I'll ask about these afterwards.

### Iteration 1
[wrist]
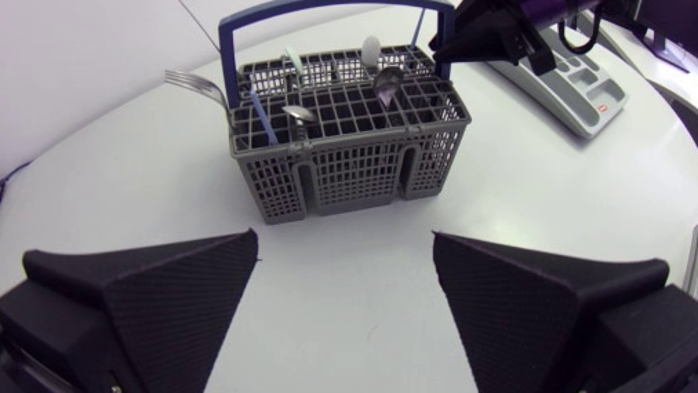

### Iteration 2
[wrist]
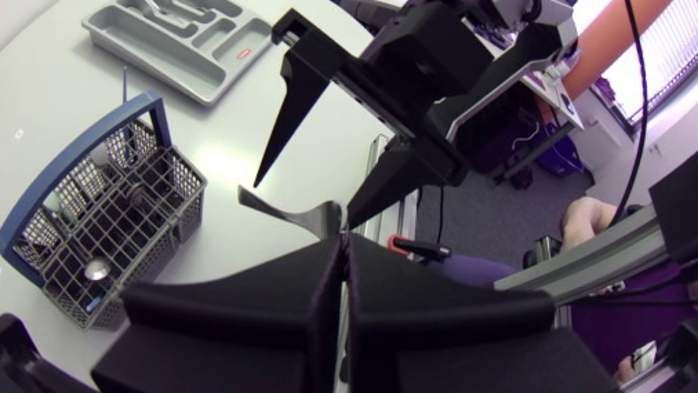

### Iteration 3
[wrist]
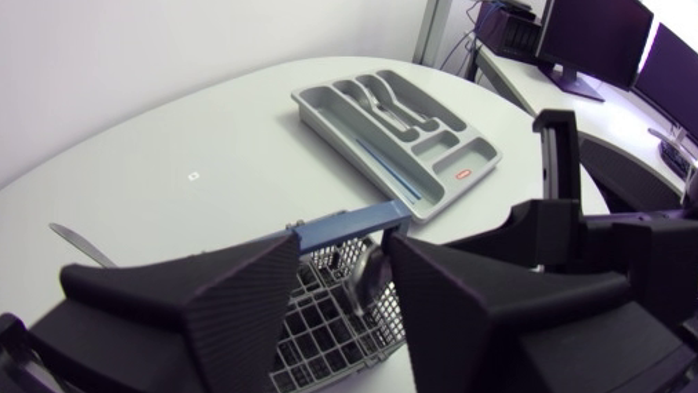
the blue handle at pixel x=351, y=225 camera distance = 20cm.
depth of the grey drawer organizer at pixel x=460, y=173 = 57cm.
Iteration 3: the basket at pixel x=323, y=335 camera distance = 24cm.
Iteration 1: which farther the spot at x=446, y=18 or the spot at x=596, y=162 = The spot at x=596, y=162.
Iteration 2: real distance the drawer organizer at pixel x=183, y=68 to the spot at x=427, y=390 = 62cm.
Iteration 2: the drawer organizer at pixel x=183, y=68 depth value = 50cm.
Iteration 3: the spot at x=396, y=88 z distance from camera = 72cm.
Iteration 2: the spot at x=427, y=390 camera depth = 3cm.
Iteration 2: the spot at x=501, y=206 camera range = 192cm.
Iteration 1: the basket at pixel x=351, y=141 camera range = 26cm.
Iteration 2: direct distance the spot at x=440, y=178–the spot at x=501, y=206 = 197cm.
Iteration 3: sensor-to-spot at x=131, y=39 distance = 47cm.
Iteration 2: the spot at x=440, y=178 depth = 20cm.
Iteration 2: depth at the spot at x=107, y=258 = 23cm.
